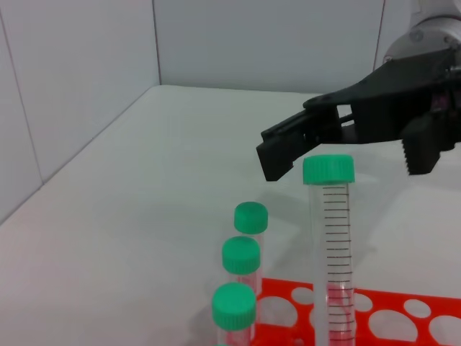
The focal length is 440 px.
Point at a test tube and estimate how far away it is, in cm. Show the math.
Position in the image: (234, 299)
Opposite edges: (212, 314), (255, 314)
Size in the image = 255 - 212 = 43 px
Actual size: about 1.9 cm
Distance from the camera = focal length * actual size / size in the image = 440 * 1.9 / 43 = 19.4 cm
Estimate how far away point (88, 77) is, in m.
0.560
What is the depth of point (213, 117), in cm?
66.7
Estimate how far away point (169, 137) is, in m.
0.603
